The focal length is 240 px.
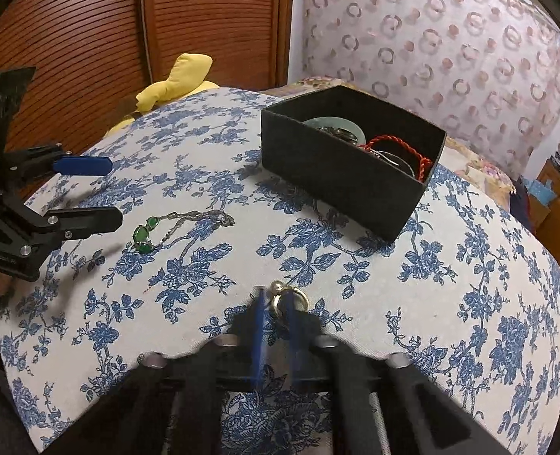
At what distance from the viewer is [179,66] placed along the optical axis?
463 mm

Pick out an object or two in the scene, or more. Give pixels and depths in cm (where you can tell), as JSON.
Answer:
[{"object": "black box", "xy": [334, 178], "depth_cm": 15.6}, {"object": "red cord", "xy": [391, 143]}, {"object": "yellow plush toy", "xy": [178, 82], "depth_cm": 48.5}, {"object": "bead", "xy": [276, 286], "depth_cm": 13.3}]

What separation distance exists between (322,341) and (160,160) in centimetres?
22.5

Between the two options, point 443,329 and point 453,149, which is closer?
point 443,329

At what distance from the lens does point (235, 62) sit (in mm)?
885

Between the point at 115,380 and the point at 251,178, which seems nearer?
the point at 115,380

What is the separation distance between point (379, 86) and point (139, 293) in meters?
2.126

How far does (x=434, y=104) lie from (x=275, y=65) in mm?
1294

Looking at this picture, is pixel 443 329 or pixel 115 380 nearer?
pixel 115 380

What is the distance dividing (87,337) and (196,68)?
25.31 inches

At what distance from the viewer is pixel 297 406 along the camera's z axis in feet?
0.298

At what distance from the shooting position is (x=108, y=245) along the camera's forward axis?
0.146 m

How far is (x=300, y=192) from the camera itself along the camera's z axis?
0.610ft

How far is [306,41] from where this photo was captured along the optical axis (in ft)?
5.424

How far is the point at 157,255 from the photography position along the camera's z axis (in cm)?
14.4

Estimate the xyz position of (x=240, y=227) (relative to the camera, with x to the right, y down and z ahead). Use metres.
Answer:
(-0.027, 0.000, 0.161)

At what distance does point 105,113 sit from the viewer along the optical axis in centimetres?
57.4

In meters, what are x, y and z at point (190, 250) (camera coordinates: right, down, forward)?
(-0.059, 0.015, 0.147)
